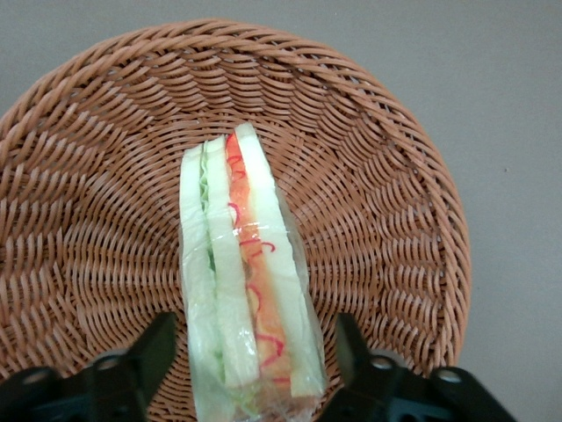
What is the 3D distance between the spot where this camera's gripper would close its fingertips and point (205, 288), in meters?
0.038

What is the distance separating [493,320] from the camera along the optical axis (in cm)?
25.9

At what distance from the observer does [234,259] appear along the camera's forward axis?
0.145 m

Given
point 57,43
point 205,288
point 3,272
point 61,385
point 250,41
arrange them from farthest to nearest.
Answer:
point 57,43 > point 3,272 > point 250,41 > point 205,288 > point 61,385

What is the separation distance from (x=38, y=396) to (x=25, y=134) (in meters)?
0.147

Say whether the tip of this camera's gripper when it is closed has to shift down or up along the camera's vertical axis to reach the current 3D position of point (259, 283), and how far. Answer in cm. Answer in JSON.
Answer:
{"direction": "up", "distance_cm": 2.5}

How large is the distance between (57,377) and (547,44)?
341 mm

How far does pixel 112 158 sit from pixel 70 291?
9.6 cm

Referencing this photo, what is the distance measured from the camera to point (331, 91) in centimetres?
19.1

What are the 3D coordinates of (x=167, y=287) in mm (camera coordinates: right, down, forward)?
(-80, 49, 234)

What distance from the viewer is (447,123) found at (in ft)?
0.804

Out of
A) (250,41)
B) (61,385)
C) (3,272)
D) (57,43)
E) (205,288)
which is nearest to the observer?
(61,385)

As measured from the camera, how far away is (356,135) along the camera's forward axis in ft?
0.672

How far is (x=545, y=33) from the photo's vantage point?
0.242 metres

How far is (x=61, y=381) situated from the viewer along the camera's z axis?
0.348 feet

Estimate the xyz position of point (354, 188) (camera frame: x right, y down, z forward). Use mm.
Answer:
(48, -18, 231)

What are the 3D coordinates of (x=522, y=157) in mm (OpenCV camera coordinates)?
(177, -43, 249)

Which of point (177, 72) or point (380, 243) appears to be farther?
point (380, 243)

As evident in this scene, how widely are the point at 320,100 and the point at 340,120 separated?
1.7cm

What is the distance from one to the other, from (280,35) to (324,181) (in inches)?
3.63

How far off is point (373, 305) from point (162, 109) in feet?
0.629

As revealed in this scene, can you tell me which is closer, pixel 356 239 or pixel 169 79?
pixel 169 79

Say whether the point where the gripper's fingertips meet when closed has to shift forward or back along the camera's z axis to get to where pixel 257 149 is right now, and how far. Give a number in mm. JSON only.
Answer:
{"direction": "forward", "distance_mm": 24}

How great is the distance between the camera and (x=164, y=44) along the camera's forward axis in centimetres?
17.7

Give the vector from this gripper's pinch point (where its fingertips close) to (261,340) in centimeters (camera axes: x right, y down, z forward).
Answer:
(0.4, -0.6, -3.8)

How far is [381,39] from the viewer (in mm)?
238

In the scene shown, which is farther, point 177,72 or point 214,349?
point 177,72
